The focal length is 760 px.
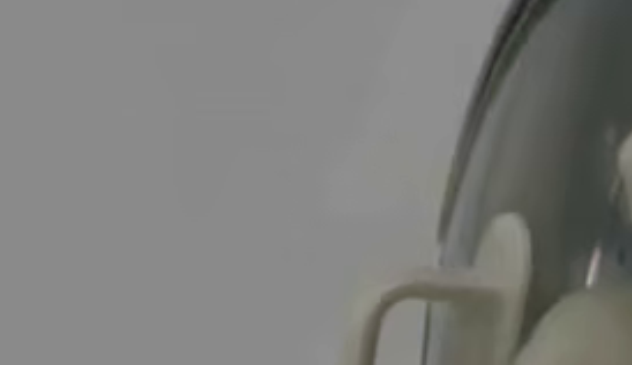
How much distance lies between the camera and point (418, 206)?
53.5 cm

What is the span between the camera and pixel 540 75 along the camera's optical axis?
287mm

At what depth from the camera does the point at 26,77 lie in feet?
1.607

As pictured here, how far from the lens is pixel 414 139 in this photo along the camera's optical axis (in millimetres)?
532

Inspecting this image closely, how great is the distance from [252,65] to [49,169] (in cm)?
15.1

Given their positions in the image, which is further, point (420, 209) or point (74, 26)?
point (420, 209)

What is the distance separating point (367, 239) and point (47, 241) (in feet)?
0.720

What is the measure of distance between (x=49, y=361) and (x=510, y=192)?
345 millimetres

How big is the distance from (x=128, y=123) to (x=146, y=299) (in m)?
0.119

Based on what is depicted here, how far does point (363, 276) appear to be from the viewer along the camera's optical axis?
0.533 metres

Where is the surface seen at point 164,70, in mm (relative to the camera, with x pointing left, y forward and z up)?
(100, 503, 73)

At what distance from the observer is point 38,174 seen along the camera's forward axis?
1.624ft

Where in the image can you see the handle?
(480, 352)

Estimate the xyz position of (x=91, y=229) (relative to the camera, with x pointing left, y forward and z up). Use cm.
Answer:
(15.2, 50.3, -3.2)

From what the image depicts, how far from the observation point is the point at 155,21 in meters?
0.500

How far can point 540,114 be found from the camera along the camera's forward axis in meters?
0.299
